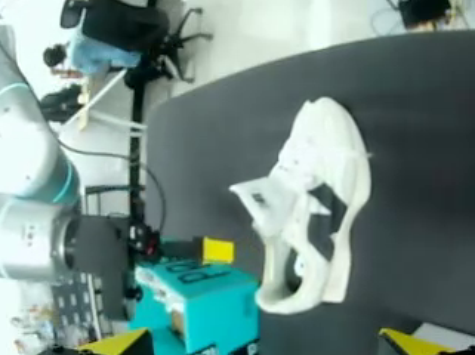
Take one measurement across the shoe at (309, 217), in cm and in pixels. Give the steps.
True size ≈ 24.0 cm
Endpoints: (290, 131), (328, 300)
Size in the image = sqrt((328 - 290)^2 + (300 - 131)^2) = 173 px
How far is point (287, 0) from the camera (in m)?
1.412
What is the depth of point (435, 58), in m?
0.299
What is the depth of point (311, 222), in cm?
38.5
